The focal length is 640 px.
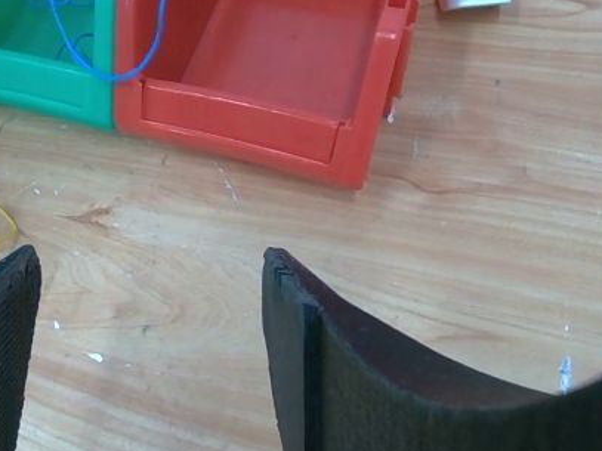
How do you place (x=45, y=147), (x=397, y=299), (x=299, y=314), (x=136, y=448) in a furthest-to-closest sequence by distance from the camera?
(x=45, y=147), (x=397, y=299), (x=136, y=448), (x=299, y=314)

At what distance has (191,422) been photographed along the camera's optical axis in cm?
26.8

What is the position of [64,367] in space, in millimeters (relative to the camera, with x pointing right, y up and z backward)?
(-107, -65, -279)

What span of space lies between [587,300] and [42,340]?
23.4 cm

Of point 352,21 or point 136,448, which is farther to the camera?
point 352,21

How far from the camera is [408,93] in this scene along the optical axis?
0.33m

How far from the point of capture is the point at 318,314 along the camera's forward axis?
0.343 ft

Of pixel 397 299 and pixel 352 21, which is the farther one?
pixel 352 21

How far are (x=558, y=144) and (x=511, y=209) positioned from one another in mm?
39

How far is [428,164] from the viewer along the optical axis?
12.18 inches

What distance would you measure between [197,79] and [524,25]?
16.6 cm

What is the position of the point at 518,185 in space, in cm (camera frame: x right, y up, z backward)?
(9.4, 1.8, -30.3)

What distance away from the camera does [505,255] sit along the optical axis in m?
0.29

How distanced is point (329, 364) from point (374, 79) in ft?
0.60

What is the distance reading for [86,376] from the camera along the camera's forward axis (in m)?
0.28

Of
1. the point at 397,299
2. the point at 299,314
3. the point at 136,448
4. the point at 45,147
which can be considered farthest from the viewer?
the point at 45,147

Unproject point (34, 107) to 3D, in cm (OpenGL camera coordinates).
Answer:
(-13.3, 5.9, -29.9)

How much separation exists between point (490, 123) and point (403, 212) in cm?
6.2

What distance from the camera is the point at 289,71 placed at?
13.08 inches

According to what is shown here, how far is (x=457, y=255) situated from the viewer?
292mm

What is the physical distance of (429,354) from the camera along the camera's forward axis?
9.4 centimetres

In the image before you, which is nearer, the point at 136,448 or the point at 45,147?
the point at 136,448

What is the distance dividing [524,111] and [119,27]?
191 mm
